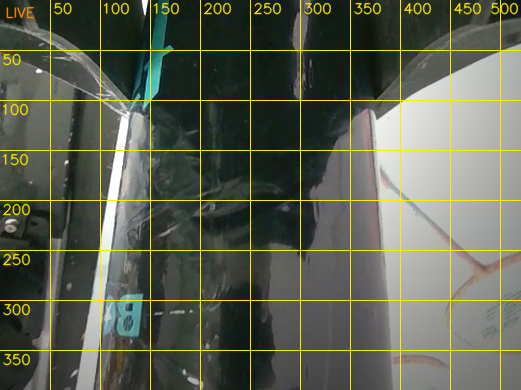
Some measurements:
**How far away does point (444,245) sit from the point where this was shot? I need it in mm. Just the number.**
521

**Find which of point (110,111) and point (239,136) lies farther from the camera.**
point (110,111)

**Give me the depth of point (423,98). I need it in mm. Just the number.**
403

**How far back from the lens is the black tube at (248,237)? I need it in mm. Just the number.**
83

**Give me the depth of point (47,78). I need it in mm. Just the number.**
342

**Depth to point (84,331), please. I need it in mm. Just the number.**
539

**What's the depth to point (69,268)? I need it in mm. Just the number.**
478

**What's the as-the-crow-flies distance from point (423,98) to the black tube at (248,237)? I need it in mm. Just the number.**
371

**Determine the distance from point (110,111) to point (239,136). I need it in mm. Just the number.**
318

